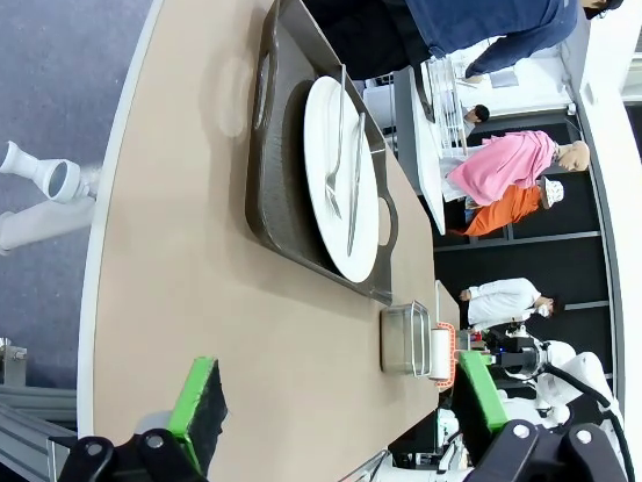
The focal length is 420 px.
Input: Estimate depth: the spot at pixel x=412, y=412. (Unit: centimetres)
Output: Approximately 83.8 centimetres
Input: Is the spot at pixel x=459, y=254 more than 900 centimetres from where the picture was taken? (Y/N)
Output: N
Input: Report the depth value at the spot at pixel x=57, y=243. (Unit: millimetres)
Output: Approximately 1017 millimetres
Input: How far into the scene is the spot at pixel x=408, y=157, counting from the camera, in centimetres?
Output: Approximately 141.4 centimetres
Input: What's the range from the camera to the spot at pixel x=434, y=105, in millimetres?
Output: Approximately 1888 millimetres
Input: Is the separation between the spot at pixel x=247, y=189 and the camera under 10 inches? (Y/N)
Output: N
